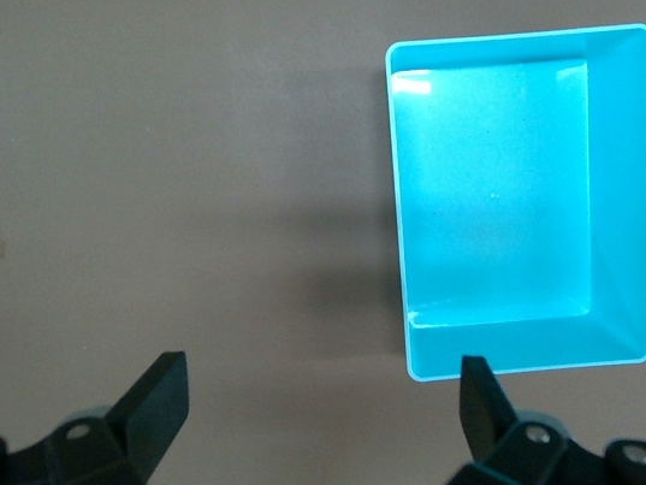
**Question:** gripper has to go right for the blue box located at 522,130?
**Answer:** Yes

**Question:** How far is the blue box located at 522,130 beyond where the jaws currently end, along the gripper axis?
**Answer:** Something like 36.9 cm.

